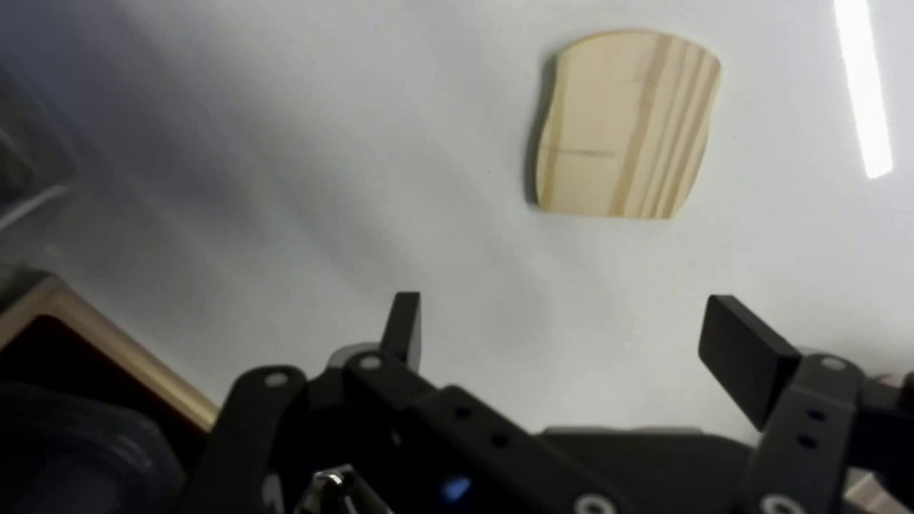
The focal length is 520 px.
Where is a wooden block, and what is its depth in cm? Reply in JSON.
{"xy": [628, 124], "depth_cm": 20.2}
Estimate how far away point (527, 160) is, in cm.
21.2
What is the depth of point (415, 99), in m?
0.199
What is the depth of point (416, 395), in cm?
9.7
